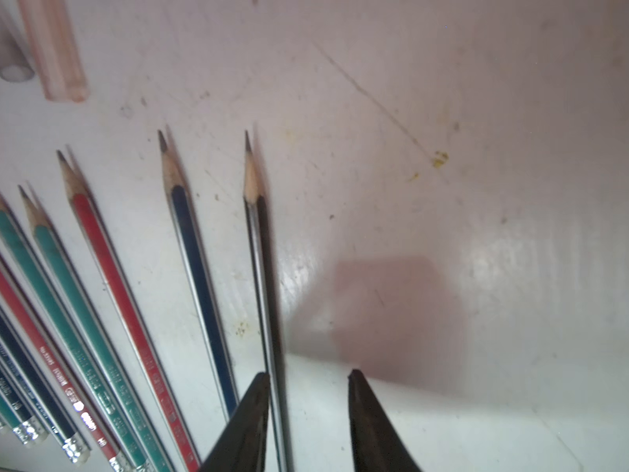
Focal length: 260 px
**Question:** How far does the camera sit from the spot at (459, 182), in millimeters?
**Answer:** 74mm

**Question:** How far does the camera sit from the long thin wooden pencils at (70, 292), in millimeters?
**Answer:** 127mm

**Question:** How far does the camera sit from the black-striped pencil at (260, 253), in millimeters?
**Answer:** 95mm

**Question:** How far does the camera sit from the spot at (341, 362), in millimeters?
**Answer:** 103mm

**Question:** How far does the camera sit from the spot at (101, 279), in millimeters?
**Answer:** 126mm

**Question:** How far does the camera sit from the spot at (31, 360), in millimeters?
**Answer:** 164mm

